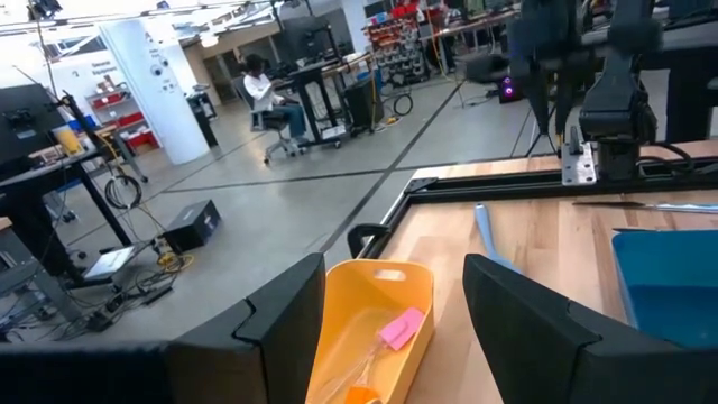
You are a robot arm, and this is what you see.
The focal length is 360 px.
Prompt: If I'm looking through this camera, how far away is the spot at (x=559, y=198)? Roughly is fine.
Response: 24 in

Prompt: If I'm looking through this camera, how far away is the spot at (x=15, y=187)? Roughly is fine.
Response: 96 in

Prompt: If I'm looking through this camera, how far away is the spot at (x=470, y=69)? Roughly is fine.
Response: 17 in

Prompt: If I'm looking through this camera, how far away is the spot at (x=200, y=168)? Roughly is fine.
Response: 205 in

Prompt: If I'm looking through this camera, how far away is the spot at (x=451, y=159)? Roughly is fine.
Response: 123 in

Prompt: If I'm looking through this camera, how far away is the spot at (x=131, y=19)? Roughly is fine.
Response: 187 in

